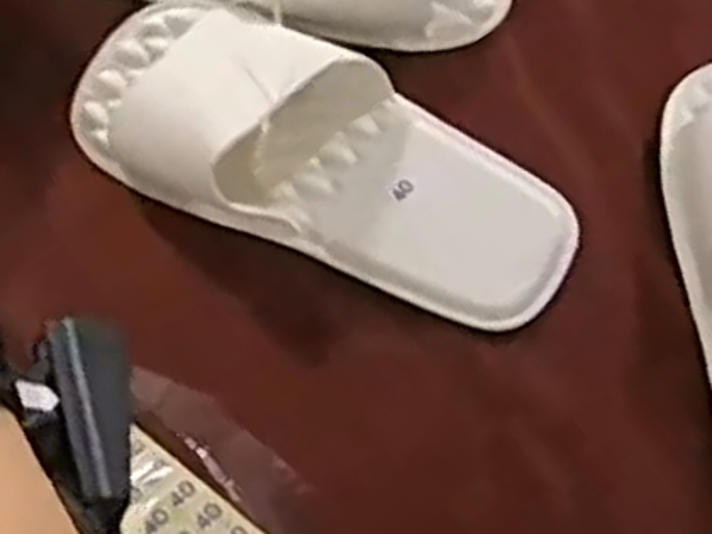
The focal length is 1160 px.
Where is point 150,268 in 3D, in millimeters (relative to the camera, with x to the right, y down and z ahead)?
(-88, 1, 511)

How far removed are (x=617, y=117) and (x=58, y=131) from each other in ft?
0.843

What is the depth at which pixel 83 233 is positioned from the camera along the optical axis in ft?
1.718

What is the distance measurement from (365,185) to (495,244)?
2.47 inches

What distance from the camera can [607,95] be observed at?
53.5cm

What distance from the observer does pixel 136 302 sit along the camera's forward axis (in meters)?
0.503

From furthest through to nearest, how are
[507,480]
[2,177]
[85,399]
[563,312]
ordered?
[2,177] → [563,312] → [507,480] → [85,399]

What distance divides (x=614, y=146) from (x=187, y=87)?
19.0cm

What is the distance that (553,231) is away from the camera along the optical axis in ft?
1.628

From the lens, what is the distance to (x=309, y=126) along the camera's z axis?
20.61 inches

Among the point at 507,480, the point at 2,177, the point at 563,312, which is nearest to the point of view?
the point at 507,480

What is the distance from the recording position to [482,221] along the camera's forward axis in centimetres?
49.9

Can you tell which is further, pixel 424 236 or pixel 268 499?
pixel 424 236

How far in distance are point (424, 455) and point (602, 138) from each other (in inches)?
6.84

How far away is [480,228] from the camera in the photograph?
49.7 cm

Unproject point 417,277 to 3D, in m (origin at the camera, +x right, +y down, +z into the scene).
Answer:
(0.026, 0.004, 0.488)

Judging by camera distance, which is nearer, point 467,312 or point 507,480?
point 507,480

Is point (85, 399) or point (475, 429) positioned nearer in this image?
point (85, 399)

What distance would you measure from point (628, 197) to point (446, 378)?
119mm

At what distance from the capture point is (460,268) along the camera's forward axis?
48.9 centimetres

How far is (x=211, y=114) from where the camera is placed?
1.556 ft

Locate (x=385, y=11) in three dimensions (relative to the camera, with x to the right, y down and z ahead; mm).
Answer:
(15, -123, 560)
